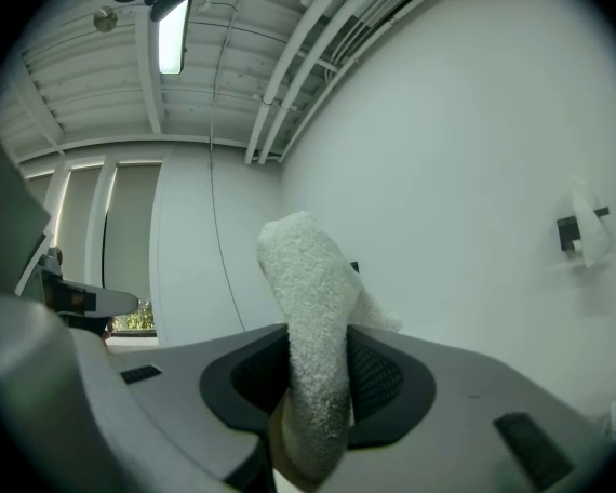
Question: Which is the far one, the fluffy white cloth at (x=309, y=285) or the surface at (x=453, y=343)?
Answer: the surface at (x=453, y=343)

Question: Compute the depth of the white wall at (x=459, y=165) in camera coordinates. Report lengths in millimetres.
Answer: approximately 453 millimetres

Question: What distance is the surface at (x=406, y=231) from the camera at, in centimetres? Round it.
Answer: approximately 71 centimetres

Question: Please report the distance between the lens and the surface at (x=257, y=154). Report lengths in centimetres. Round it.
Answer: approximately 200 centimetres

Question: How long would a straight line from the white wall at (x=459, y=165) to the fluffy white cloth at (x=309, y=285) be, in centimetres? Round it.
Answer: approximately 78 centimetres

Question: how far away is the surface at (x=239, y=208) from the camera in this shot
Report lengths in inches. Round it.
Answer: approximately 74 inches

